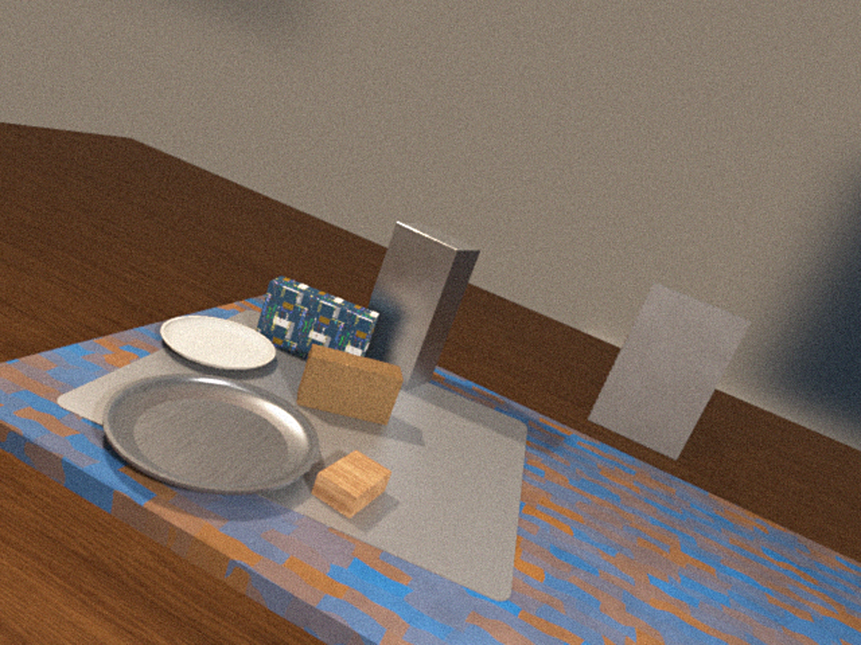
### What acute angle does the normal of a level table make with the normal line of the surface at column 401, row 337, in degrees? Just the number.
90

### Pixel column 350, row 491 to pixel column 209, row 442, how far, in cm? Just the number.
15.4

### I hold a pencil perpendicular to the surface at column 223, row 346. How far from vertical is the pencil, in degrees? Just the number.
0

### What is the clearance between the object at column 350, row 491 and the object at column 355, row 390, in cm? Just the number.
11.4

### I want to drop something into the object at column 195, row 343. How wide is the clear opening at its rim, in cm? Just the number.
14.0

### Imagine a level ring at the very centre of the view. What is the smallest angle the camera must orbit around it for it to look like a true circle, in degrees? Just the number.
73

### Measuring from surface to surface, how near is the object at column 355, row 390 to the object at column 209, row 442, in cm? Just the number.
3.4

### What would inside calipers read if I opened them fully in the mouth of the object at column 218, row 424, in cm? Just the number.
20.1

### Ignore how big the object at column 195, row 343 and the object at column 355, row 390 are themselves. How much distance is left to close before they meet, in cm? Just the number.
5.4

